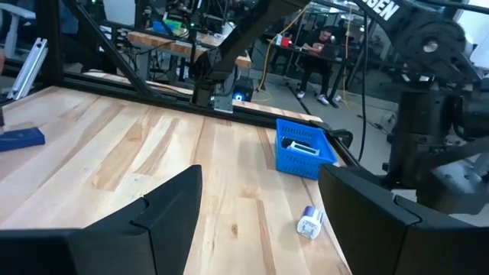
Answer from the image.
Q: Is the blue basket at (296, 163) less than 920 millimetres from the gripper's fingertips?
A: yes
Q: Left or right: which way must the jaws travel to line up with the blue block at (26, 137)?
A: left
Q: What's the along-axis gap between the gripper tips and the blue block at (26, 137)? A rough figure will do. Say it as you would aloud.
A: two hundred fifty-seven millimetres
